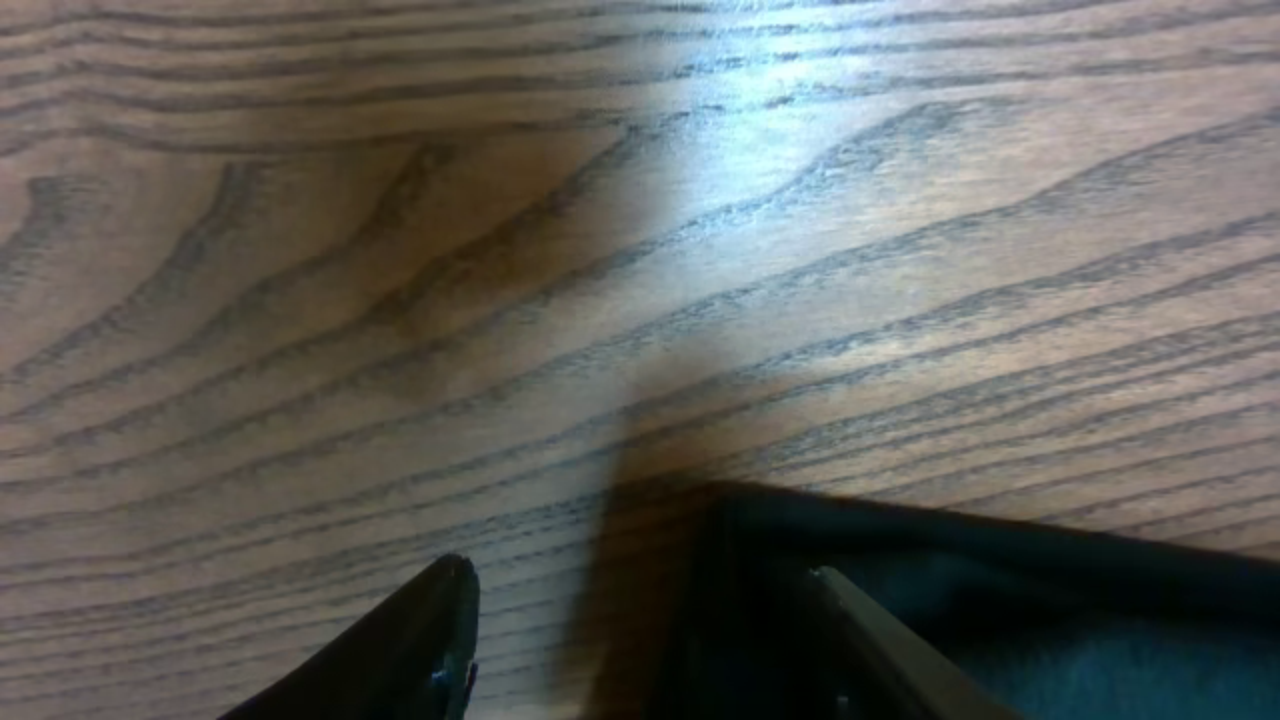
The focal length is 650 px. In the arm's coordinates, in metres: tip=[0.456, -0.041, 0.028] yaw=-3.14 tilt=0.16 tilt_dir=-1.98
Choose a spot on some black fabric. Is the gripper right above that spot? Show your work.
Black fabric: pixel (1101, 627)
Where the gripper would land: (625, 480)
Gap right in the image ≈ 0.100 m
Gap up in the image ≈ -0.031 m
Image right, in the arm's axes = (cos(yaw), sin(yaw)) = (cos(-3.14), sin(-3.14)) = (-1.000, -0.002)
Image up, in the arm's axes = (-sin(yaw), cos(yaw)) = (0.002, -1.000)
Move = gap right * image right + gap up * image up = 0.100 * (-1.000, -0.002) + (-0.031) * (0.002, -1.000) = (-0.100, 0.031) m
New position = tip + move = (0.456, -0.041) + (-0.100, 0.031) = (0.356, -0.010) m
Distance to move = sqrt((-0.100)^2 + 0.031^2) = 0.105 m
Lined up (within 0.02 m)? 0.105 >= 0.02, so no
